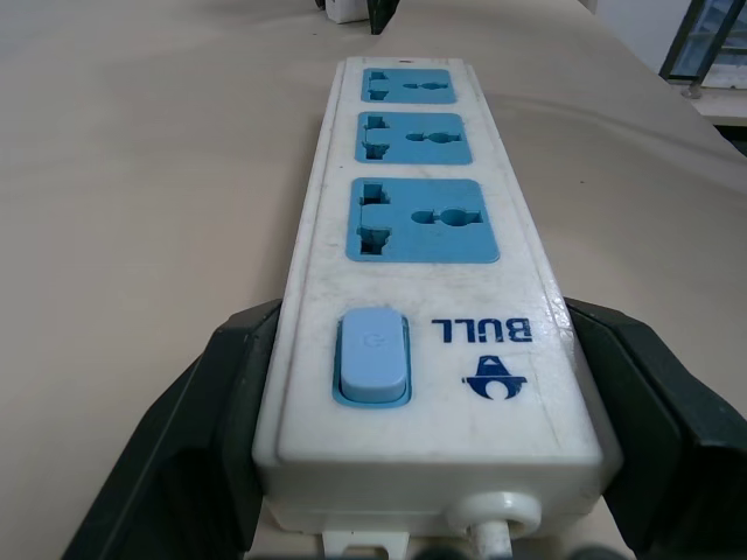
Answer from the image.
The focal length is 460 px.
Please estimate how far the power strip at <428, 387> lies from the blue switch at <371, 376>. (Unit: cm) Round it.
1cm
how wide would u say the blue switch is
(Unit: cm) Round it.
1cm
